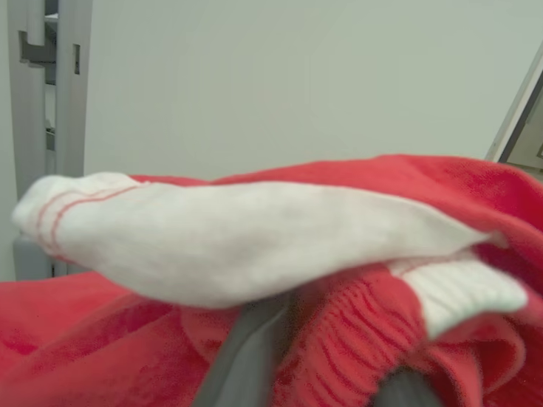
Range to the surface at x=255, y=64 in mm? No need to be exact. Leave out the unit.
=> 573
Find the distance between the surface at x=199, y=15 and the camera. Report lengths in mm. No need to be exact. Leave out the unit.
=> 512
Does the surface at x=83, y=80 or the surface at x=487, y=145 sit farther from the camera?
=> surface at x=487, y=145
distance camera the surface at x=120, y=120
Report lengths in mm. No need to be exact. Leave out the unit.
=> 528
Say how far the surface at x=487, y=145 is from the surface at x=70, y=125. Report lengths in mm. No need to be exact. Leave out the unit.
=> 938
